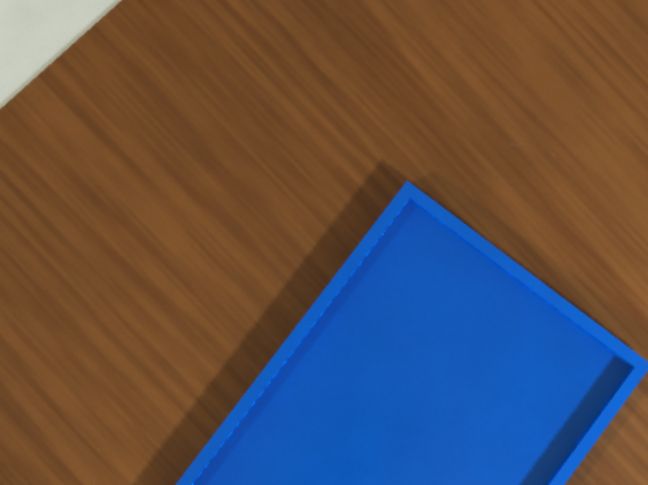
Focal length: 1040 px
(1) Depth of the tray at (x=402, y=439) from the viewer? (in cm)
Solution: ~45.4 centimetres
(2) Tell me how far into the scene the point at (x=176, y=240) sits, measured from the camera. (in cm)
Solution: ~47.2 centimetres
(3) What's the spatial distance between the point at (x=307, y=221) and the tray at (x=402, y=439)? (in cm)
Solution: ~10.7 centimetres
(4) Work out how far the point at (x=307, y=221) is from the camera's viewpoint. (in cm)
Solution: ~47.1 centimetres
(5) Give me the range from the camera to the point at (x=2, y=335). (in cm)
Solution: ~46.9 centimetres
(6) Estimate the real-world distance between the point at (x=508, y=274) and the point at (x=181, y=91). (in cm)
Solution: ~16.9 centimetres
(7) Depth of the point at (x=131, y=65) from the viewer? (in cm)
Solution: ~48.2 centimetres
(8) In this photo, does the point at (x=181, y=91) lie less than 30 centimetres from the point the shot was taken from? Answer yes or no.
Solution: no
